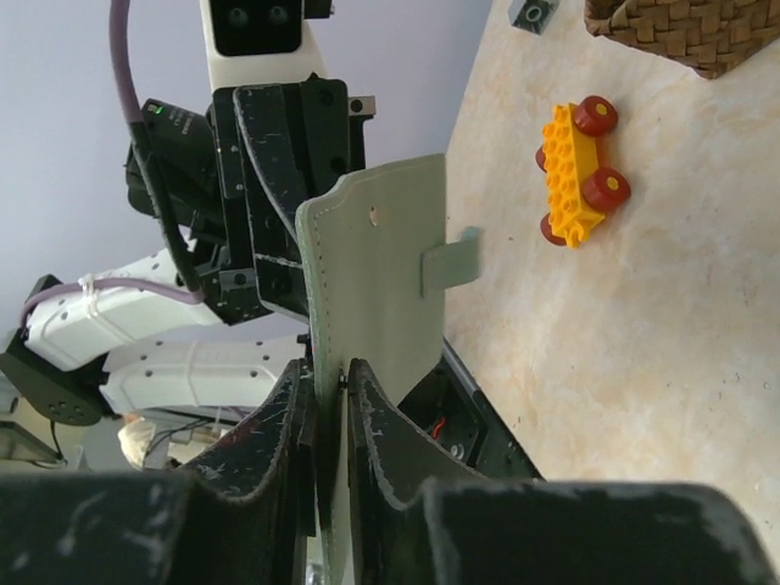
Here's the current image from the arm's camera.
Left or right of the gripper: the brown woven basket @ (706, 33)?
right
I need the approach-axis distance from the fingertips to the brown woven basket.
0.182 metres
